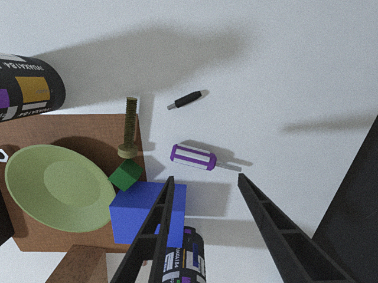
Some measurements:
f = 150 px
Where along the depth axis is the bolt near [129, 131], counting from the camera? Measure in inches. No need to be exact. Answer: Around 7 in.
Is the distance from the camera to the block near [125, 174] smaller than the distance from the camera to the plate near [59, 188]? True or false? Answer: True.
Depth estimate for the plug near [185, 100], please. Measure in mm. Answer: Around 168 mm.
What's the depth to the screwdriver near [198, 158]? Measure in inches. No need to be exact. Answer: Around 7 in.
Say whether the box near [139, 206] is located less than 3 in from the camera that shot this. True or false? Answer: False.
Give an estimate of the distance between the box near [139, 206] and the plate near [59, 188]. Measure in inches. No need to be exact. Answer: Around 6 in.
